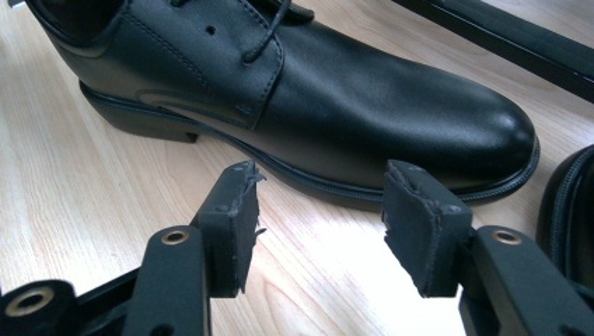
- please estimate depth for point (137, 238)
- About 18.3 centimetres.
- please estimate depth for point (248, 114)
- About 15.2 centimetres.
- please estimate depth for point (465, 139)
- About 13.4 centimetres.
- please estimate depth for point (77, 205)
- About 20.0 centimetres.
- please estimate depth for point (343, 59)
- About 15.1 centimetres.
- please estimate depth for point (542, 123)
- About 18.9 centimetres.
